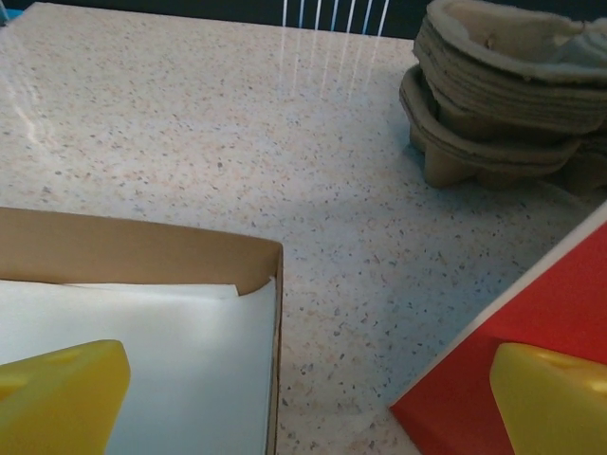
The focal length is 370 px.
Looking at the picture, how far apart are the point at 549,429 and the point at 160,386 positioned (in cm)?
13.2

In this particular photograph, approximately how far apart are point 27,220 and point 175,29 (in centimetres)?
31.7

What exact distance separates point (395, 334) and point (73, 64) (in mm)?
336

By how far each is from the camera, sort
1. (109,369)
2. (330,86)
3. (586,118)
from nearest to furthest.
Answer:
1. (109,369)
2. (586,118)
3. (330,86)

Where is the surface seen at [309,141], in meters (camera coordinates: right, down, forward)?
(0.005, -0.064, 0.276)

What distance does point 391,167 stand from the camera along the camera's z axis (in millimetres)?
266

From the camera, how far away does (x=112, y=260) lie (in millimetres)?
156

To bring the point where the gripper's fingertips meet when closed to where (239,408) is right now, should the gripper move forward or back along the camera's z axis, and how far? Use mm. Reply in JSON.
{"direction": "forward", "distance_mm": 57}

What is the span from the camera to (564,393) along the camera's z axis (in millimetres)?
68

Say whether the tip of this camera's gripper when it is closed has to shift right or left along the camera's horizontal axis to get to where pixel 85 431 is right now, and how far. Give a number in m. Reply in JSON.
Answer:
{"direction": "left", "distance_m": 0.048}

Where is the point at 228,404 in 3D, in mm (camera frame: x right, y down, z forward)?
(-31, 72, 150)

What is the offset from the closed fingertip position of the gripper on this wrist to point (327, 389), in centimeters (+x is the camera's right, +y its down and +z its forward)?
(0.9, 3.6, 6.6)

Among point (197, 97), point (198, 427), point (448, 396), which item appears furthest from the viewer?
point (197, 97)

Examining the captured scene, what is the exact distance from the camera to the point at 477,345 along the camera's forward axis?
0.100m

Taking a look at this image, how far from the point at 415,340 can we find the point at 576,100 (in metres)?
0.142

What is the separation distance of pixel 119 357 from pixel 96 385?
11 mm

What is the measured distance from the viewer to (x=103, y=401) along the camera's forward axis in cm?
8.4

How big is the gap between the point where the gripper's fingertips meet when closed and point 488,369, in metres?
0.050

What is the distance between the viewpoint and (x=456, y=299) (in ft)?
0.647

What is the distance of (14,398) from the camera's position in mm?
65

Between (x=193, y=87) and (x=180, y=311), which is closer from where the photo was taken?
(x=180, y=311)

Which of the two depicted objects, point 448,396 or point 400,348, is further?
point 400,348

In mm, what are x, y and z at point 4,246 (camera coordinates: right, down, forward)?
(-122, 8, 149)

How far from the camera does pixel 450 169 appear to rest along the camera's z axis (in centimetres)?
23.3

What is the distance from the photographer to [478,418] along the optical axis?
0.366 ft

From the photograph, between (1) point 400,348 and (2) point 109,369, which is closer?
(2) point 109,369

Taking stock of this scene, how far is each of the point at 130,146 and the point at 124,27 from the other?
0.203 metres
